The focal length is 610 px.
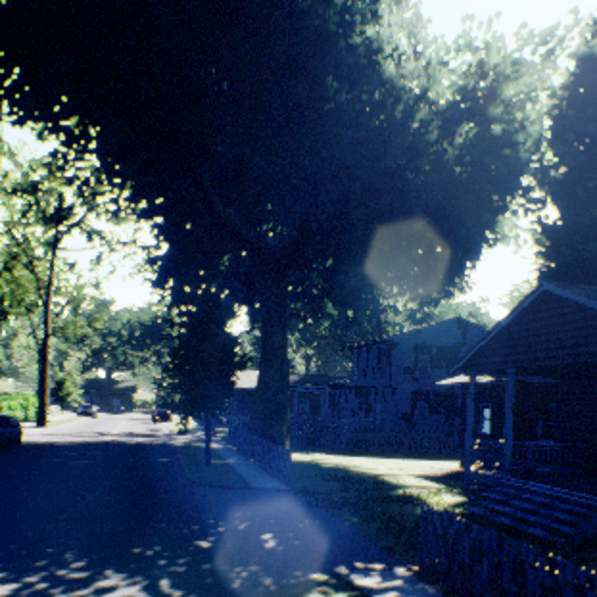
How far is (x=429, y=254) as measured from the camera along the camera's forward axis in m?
32.1

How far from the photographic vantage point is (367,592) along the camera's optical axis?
9063 millimetres

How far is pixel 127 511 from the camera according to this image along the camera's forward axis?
15585mm

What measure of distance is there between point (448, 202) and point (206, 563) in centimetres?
2462

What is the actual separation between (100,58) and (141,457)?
1806 cm

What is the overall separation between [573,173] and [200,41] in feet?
55.7

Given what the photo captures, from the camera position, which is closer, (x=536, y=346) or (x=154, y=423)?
(x=536, y=346)

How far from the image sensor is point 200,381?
25.9 m

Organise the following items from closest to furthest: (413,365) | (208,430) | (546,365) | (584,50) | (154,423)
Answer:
(546,365), (584,50), (208,430), (413,365), (154,423)

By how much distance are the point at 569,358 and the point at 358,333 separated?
63334mm

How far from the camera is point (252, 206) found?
4050 cm

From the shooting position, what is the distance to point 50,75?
99.7ft

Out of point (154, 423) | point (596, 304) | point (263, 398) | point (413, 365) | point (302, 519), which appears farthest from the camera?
point (154, 423)

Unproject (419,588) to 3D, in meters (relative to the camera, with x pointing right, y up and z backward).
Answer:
(1.98, -4.75, -9.34)

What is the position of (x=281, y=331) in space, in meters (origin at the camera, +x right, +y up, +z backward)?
(-0.88, -2.09, -36.07)

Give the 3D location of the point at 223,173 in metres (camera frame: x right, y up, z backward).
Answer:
(-4.03, 6.75, -36.54)

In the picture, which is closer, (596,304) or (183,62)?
(596,304)

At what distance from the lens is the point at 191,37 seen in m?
26.7

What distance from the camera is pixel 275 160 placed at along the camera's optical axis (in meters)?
26.2

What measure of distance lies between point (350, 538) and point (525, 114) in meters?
18.3

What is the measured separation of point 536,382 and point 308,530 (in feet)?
50.5

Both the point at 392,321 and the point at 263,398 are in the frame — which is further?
the point at 392,321

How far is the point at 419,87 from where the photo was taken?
2857cm
